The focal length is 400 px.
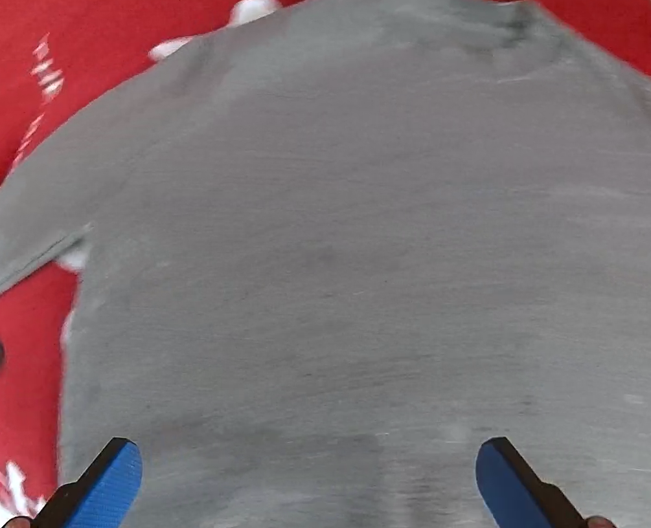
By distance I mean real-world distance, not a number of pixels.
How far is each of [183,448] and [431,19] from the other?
1.051 feet

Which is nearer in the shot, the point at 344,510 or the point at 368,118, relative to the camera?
the point at 344,510

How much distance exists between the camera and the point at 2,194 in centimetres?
29.7

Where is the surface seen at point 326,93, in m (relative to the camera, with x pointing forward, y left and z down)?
(0.227, -0.002, -0.104)

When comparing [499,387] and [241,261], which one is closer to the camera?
[499,387]

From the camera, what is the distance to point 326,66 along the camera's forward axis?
0.755 ft

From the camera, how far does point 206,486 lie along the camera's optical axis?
0.184 m

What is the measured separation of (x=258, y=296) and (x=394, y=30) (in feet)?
0.648

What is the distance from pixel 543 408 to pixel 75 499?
0.188 metres

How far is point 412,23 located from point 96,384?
32.2 centimetres

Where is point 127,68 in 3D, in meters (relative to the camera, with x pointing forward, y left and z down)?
(0.296, 0.171, -0.183)

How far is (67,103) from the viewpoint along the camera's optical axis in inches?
12.19

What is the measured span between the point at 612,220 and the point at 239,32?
0.925 feet

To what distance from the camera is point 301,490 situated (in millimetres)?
174

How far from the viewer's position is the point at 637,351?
159 mm

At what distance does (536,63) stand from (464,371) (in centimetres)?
20.9

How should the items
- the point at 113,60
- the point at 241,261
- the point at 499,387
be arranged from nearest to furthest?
the point at 499,387, the point at 241,261, the point at 113,60

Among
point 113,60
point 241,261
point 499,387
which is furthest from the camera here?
point 113,60

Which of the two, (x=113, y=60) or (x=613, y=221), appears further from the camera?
(x=113, y=60)

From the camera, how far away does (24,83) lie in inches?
14.24

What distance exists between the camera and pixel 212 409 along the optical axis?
192 mm

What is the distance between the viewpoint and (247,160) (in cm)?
23.4

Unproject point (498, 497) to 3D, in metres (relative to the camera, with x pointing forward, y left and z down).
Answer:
(0.085, -0.047, 0.060)
